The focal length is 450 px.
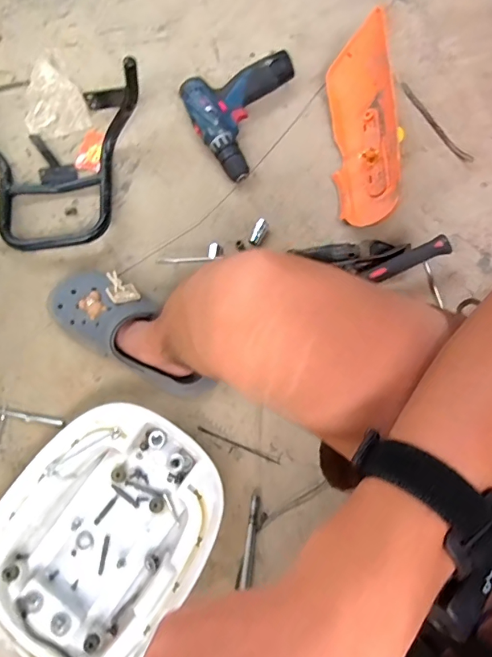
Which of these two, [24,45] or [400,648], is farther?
[24,45]

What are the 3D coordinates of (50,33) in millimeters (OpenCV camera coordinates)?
(-343, -517, 795)

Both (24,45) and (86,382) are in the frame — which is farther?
(24,45)

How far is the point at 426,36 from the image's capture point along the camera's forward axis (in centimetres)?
79.4

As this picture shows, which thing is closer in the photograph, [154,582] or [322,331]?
[322,331]

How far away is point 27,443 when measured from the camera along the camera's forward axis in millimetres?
656

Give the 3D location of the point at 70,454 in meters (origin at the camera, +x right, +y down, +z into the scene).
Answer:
(-0.242, 0.173, 0.626)

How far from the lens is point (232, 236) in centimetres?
71.8

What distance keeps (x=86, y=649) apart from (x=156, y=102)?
817 mm

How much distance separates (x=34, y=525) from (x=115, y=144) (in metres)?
0.590

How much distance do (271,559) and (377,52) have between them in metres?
0.773

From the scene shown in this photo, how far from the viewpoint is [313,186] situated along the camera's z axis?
73.4 centimetres

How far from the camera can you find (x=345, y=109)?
29.35 inches

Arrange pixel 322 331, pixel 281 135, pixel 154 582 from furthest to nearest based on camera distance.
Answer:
pixel 281 135 → pixel 154 582 → pixel 322 331

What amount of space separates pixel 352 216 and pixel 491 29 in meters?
0.446

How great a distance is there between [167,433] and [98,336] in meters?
0.166

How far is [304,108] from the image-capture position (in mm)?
761

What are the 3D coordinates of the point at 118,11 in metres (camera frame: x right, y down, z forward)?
(-0.224, -0.557, 0.797)

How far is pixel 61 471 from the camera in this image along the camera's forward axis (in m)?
0.623

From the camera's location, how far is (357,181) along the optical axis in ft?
2.366

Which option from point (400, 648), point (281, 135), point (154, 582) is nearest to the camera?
point (400, 648)

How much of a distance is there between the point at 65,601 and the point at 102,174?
2.025ft

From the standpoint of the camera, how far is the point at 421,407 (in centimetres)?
22.1
